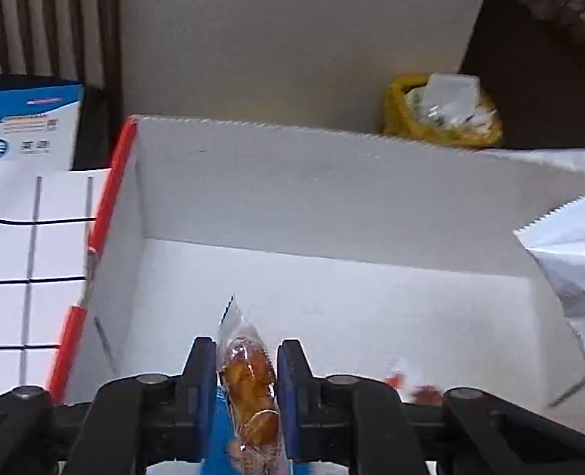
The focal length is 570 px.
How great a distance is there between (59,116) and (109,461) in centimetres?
88.7

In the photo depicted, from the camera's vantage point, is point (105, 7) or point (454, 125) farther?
point (454, 125)

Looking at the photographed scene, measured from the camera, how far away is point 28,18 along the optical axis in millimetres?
861

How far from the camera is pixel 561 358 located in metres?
0.33

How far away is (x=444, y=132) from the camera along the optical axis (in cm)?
115.6

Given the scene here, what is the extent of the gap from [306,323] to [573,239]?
7.68 inches

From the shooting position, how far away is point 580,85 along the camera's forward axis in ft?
6.35

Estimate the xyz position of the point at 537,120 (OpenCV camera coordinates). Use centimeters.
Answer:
(83.2, -38.4, 175.5)

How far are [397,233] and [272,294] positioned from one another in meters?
0.09

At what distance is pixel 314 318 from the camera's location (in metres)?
0.35

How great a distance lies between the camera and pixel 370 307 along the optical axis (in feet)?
1.17

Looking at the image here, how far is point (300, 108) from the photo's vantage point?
128.4 centimetres

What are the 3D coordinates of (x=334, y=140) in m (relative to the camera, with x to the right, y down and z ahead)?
(0.022, -0.051, 0.293)

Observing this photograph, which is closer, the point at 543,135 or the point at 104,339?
the point at 104,339

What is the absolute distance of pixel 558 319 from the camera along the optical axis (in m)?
0.34

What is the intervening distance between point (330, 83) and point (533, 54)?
48.06 inches

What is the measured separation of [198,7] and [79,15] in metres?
0.24

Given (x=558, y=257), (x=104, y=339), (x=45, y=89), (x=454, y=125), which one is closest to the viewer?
(x=558, y=257)

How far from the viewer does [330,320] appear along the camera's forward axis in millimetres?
348

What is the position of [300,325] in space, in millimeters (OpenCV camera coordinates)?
(5, 54, 344)

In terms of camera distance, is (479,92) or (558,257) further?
(479,92)

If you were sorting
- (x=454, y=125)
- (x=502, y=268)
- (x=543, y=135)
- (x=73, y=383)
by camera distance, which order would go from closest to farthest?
1. (x=73, y=383)
2. (x=502, y=268)
3. (x=454, y=125)
4. (x=543, y=135)
